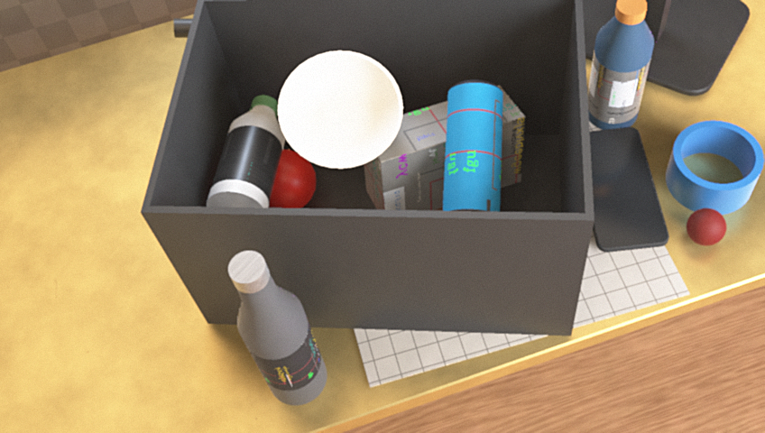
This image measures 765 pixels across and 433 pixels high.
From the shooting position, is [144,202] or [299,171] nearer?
[144,202]

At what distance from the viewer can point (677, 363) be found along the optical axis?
1.756 metres

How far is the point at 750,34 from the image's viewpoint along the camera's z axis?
1083 millimetres

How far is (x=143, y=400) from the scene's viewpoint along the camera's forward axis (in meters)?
0.900

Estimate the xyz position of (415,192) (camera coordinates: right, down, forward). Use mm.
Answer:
(33, -24, 879)

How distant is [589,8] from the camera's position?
111.8 centimetres

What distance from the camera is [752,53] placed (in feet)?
3.498

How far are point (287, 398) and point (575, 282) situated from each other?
0.301 m

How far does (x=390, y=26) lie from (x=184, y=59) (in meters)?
0.209

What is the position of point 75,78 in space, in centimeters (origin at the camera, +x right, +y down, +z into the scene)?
(-40.2, -18.0, 115.3)

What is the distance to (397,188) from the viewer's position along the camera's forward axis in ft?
2.840

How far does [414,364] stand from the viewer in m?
0.890

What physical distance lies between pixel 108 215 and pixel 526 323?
500 mm

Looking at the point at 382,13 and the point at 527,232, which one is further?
the point at 382,13

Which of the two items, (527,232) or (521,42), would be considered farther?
(521,42)

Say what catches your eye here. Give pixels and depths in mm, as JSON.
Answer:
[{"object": "bowl", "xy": [340, 109], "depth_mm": 862}]

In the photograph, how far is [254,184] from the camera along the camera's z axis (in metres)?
0.868

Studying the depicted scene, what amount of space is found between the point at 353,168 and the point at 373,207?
0.198 feet
